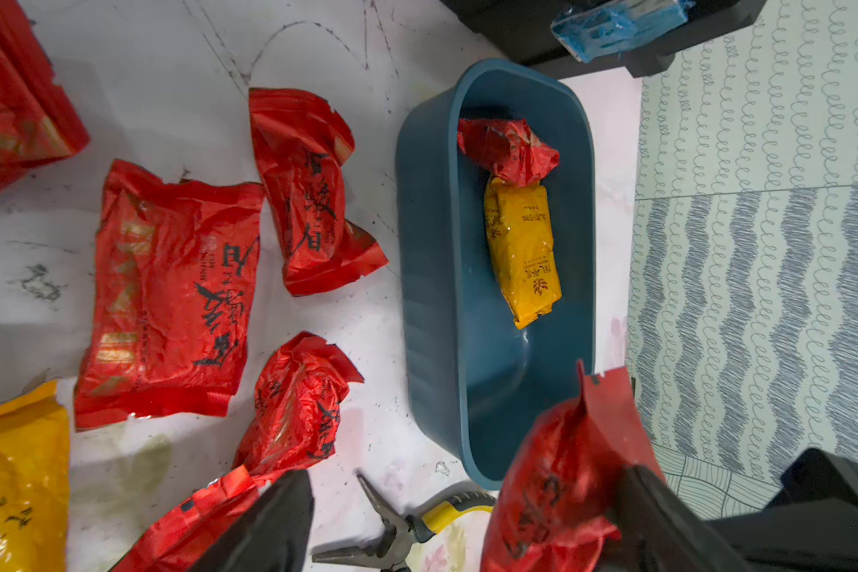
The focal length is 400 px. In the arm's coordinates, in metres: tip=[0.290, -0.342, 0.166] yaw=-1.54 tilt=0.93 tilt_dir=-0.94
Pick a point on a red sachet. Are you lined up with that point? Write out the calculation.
Red sachet: at (302, 135)
Where the gripper would land if lowered vertically: (279, 396)
Error right in the picture ~ 0.013 m
Error up in the picture ~ 0.107 m
Picture right, in the arm's axes = (cos(yaw), sin(yaw)) = (cos(-1.54), sin(-1.54)) = (0.031, -1.000)
Picture up, in the arm's axes = (-sin(yaw), cos(yaw)) = (1.000, 0.031)
Move = error right * picture right + error up * picture up = 0.013 * (0.031, -1.000) + 0.107 * (1.000, 0.031) = (0.107, -0.010) m
Goal = tip + move = (0.290, -0.342) + (0.107, -0.010) = (0.397, -0.352) m
Distance to move = sqrt(0.107**2 + (-0.010)**2) = 0.107 m
Lined up (within 0.02 m)? 0.107 >= 0.02, so no
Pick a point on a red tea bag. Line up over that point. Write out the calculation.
Red tea bag: at (501, 145)
Where the gripper would land if lowered vertically: (279, 396)
Error right in the picture ~ 0.138 m
Error up in the picture ~ 0.125 m
Picture right, in the arm's axes = (cos(yaw), sin(yaw)) = (cos(-1.54), sin(-1.54)) = (0.031, -1.000)
Picture up, in the arm's axes = (-sin(yaw), cos(yaw)) = (1.000, 0.031)
Move = error right * picture right + error up * picture up = 0.138 * (0.031, -1.000) + 0.125 * (1.000, 0.031) = (0.129, -0.134) m
Goal = tip + move = (0.290, -0.342) + (0.129, -0.134) = (0.419, -0.476) m
Distance to move = sqrt(0.129**2 + (-0.134)**2) = 0.186 m
Lined up already (within 0.02 m)? 0.186 >= 0.02, so no
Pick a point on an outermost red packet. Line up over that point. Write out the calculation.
Outermost red packet: at (180, 233)
Where the gripper would land if lowered vertically: (279, 396)
Error right in the picture ~ -0.031 m
Error up in the picture ~ 0.063 m
Picture right, in the arm's axes = (cos(yaw), sin(yaw)) = (cos(-1.54), sin(-1.54)) = (0.031, -1.000)
Picture up, in the arm's axes = (-sin(yaw), cos(yaw)) = (1.000, 0.031)
Move = error right * picture right + error up * picture up = -0.031 * (0.031, -1.000) + 0.063 * (1.000, 0.031) = (0.062, 0.033) m
Goal = tip + move = (0.290, -0.342) + (0.062, 0.033) = (0.352, -0.309) m
Distance to move = sqrt(0.062**2 + 0.033**2) = 0.070 m
Lined up already (within 0.02 m)? 0.070 >= 0.02, so no
